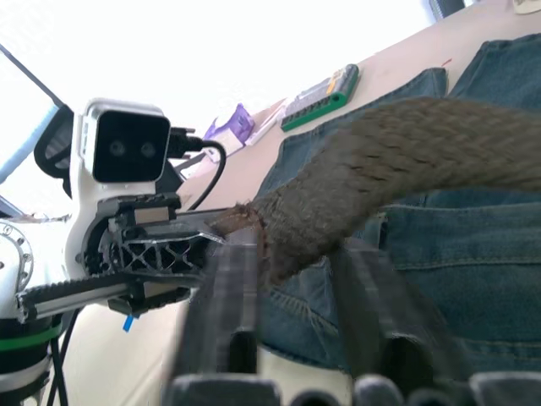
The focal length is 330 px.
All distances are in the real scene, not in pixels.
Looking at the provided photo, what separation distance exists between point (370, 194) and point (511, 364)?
140 millimetres

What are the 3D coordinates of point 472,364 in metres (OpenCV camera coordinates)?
(0.103, 0.083, 0.168)

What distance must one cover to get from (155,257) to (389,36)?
76.8cm

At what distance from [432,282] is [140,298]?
0.176m

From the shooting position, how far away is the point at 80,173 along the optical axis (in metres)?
0.173

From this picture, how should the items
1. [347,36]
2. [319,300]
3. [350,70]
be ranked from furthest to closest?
[347,36] → [350,70] → [319,300]

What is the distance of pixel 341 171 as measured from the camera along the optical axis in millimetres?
91

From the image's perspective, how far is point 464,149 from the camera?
0.279 ft

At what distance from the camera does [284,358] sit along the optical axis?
24.5cm

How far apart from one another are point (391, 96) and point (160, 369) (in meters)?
0.436

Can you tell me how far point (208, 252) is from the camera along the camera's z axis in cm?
13.9

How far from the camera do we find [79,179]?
0.173 m

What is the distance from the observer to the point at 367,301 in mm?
67

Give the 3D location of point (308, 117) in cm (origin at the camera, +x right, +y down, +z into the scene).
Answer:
(6.6, -14.7, 58.9)

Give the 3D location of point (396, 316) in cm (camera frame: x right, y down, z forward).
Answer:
(2.4, 2.2, 6.4)

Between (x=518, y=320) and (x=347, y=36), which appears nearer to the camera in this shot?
(x=518, y=320)

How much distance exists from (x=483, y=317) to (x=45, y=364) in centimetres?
29.4

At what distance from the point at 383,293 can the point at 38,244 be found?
0.221m

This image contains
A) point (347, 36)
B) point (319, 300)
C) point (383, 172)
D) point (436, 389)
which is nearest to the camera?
point (436, 389)

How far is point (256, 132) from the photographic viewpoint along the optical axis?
28.06 inches

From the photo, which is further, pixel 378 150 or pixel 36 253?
pixel 36 253

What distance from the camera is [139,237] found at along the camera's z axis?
16.1 cm

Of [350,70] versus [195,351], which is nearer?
[195,351]
